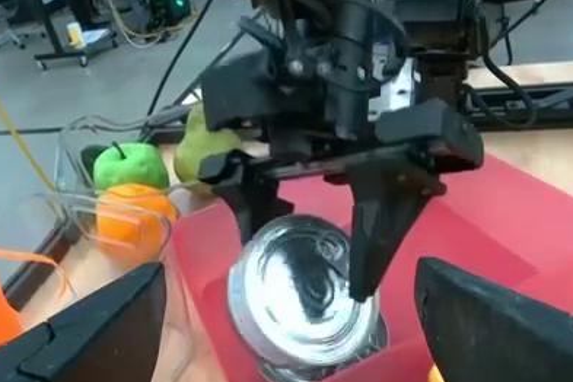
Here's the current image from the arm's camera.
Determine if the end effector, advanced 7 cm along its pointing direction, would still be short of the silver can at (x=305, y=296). Yes
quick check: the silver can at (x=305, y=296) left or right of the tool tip right
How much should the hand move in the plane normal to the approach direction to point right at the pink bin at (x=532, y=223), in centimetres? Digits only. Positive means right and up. [+19.7, -8.1]
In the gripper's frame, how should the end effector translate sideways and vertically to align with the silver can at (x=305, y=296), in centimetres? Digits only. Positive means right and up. [+2.3, -8.8]
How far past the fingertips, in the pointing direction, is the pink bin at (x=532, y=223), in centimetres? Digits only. 21.5
